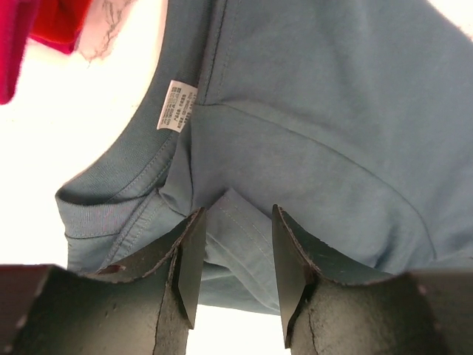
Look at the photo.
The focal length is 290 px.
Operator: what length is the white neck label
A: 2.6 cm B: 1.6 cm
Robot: A
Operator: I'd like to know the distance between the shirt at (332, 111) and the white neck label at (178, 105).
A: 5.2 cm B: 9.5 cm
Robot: B
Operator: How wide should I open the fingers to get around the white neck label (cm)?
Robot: 1.5 cm.
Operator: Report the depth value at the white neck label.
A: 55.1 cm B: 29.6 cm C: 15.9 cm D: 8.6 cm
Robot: C
